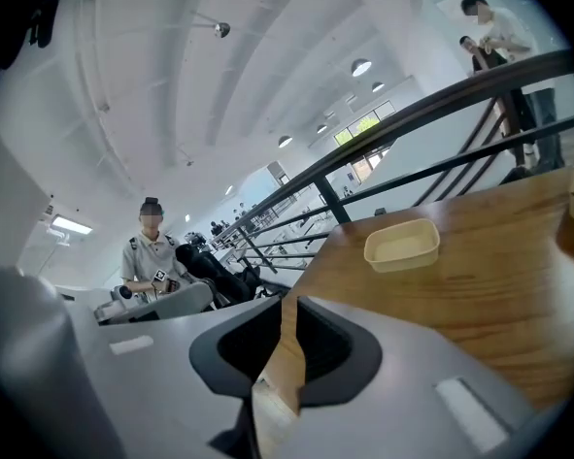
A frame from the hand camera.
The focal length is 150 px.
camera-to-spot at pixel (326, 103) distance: 4.69 metres
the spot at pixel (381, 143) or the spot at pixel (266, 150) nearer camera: the spot at pixel (381, 143)
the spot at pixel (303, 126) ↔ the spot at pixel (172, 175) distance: 5.53 metres
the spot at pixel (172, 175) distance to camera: 4.00 metres
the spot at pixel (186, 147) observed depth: 3.81 metres
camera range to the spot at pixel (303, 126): 5.68 metres
